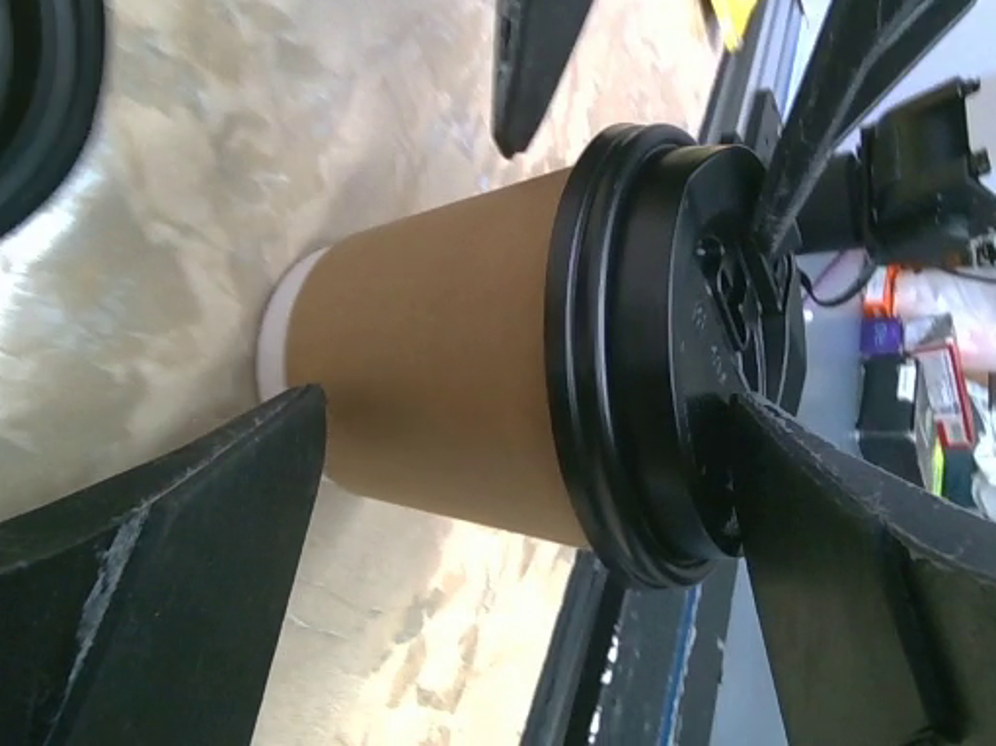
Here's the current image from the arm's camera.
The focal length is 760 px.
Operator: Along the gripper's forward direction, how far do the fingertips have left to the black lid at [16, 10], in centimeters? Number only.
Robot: 4.0
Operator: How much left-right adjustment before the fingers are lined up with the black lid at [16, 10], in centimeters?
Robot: 8.5 to the left
